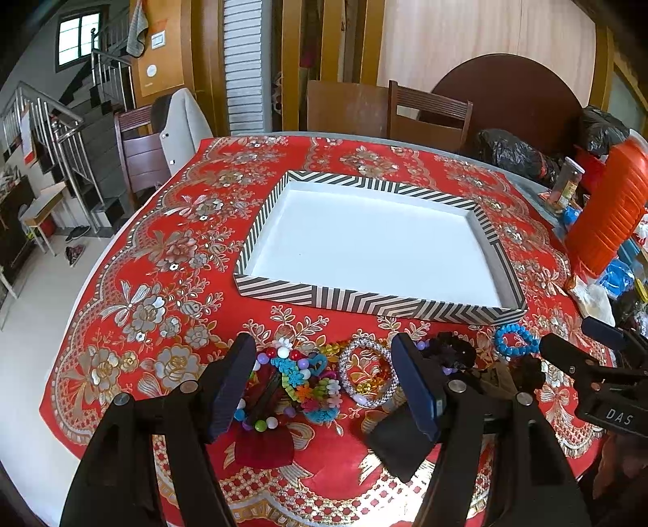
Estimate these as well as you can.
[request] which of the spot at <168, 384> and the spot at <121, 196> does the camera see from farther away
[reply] the spot at <121, 196>
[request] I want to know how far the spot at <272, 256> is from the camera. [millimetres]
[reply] 297mm
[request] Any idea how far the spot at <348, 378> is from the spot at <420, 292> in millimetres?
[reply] 132mm
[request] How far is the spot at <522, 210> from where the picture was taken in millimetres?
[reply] 451mm
